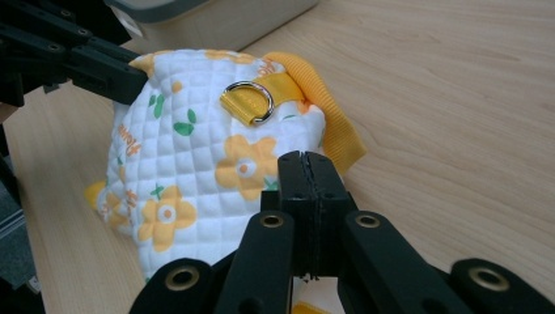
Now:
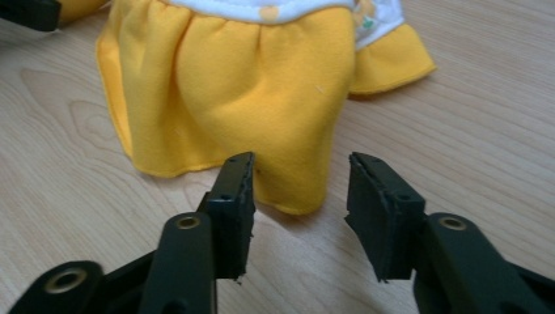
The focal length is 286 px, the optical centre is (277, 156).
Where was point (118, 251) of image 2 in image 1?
out of view
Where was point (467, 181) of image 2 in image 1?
out of view
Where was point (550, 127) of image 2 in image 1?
out of view
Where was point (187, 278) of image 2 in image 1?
on the gripper
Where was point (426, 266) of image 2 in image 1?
on the gripper
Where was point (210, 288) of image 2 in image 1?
on the gripper
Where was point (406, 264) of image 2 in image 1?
on the gripper
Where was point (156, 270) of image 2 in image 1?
on the gripper
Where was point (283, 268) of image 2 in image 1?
out of view
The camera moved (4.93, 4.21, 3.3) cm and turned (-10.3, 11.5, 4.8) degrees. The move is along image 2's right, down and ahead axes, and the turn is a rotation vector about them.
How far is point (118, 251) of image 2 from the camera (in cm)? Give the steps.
Match in image 1: out of view, so can't triangulate
Estimated depth ≈ 12.4 cm
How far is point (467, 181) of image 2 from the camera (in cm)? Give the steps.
Match in image 1: out of view, so can't triangulate
Estimated depth ≈ 12.7 cm
